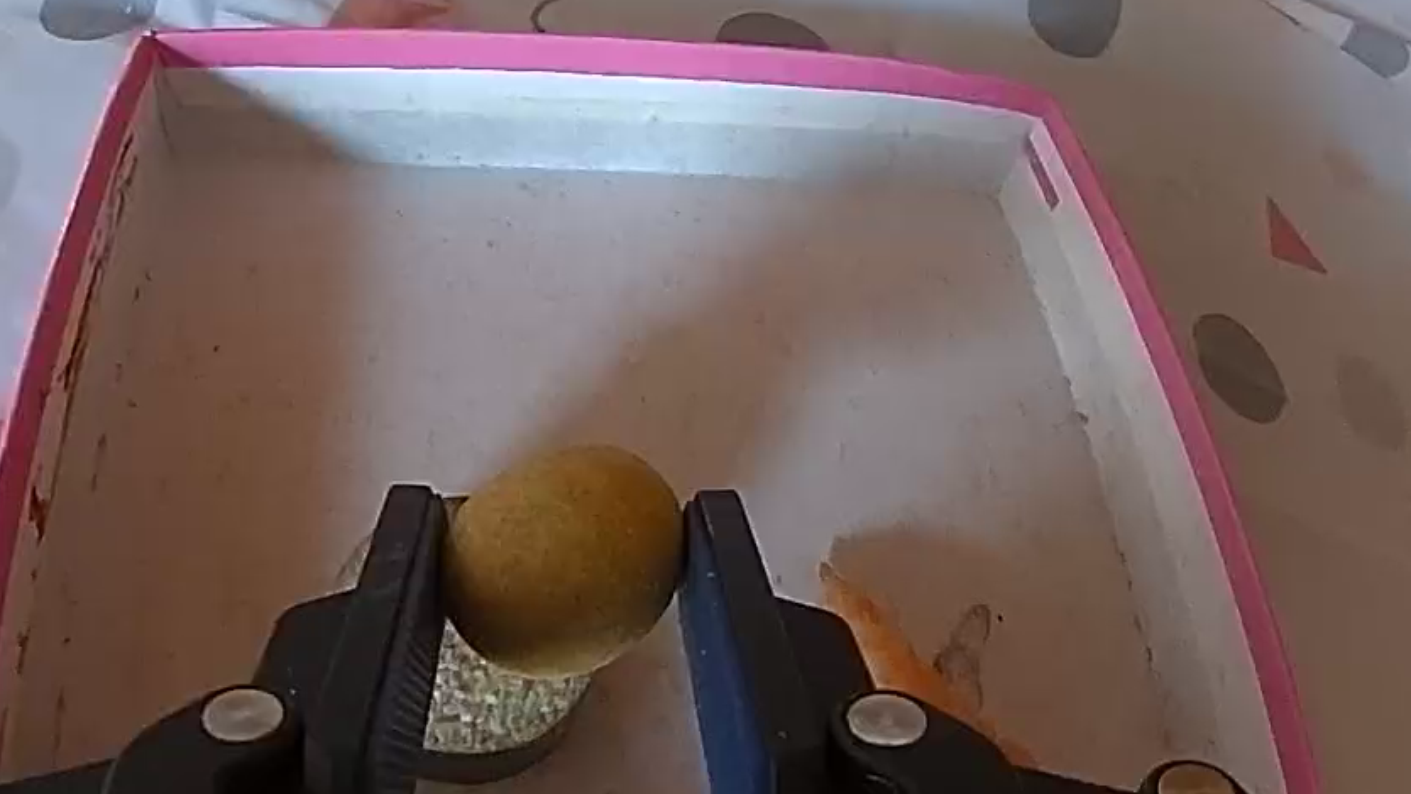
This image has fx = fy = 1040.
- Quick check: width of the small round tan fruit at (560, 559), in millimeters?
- The small round tan fruit at (560, 559) is approximately 25 millimeters in width.
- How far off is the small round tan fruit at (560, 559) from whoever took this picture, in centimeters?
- Measured from the camera, the small round tan fruit at (560, 559) is 10.1 centimeters away.
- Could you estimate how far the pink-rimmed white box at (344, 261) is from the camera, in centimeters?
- In camera coordinates, the pink-rimmed white box at (344, 261) has a depth of 18.6 centimeters.
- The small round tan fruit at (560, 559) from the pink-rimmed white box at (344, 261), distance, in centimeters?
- The small round tan fruit at (560, 559) and the pink-rimmed white box at (344, 261) sit about 9.7 centimeters from each other.
